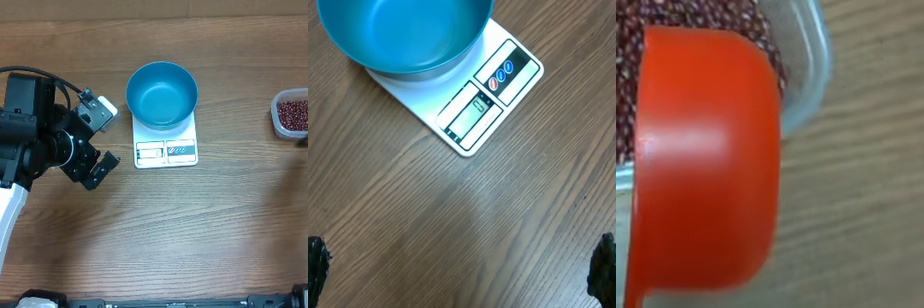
### depth of pixel (625, 224)
Reply in plain English.
The range from the camera to pixel (625, 224) is 33.9 cm.

### Give me the direct distance from pixel (781, 43) to pixel (618, 266). Reply in plain English.
Straight-line distance, pixel (781, 43) to pixel (618, 266): 16.1 cm.

### What distance separates pixel (781, 41) from the camera? Reply in plain English.
Pixel (781, 41) lies at roughly 32.8 cm from the camera.

### What depth does the camera see pixel (921, 307) at? Reply in plain English.
Relative to the camera, pixel (921, 307) sits at a depth of 37.8 cm.

### Ranking pixel (800, 158) and pixel (794, 18) by distance from the camera, which comes out farther? Reply in plain English.
Checking pixel (800, 158) against pixel (794, 18), the farther from the camera turns out to be pixel (800, 158).

### Distance of pixel (781, 41) relative to pixel (921, 307)? Reply in plain English.
Taking depth into account, pixel (921, 307) and pixel (781, 41) are 18.5 cm apart.

### What's the camera depth reading for pixel (618, 266)? Reply in plain English.
From where the picture was taken, pixel (618, 266) is about 33.6 cm away.

### the depth at pixel (781, 43)? Reply in plain English.
The camera sees pixel (781, 43) at a depth of 32.8 cm.

